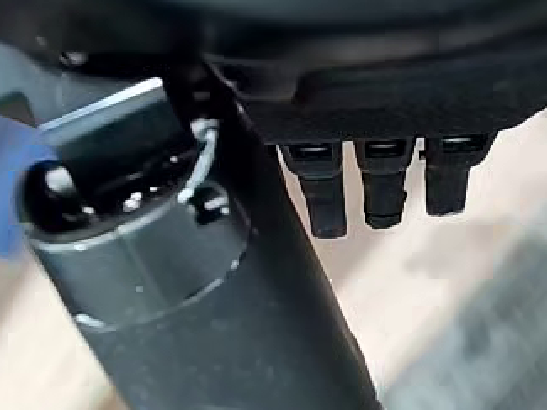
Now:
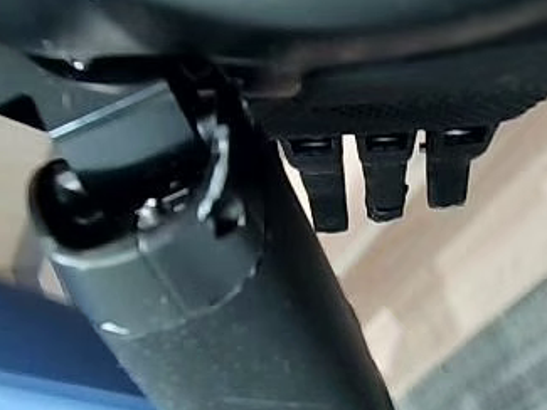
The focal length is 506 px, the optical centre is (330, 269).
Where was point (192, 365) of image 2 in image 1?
on the gripper
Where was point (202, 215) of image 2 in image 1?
moved
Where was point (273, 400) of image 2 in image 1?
on the gripper
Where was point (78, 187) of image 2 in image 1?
on the gripper
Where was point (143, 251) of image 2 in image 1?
moved
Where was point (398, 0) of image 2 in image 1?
on the gripper
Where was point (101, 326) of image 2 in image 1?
on the gripper
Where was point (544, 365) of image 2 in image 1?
out of view
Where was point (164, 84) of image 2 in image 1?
on the gripper
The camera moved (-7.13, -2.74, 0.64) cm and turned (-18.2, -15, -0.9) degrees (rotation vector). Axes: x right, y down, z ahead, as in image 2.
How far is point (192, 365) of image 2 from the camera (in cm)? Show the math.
Same point in image 1: it moves with the camera, so can't triangulate
Depth by eye: about 7.0 cm
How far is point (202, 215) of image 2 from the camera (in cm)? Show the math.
Same point in image 1: it moved, so can't triangulate
Depth by eye: about 5.9 cm
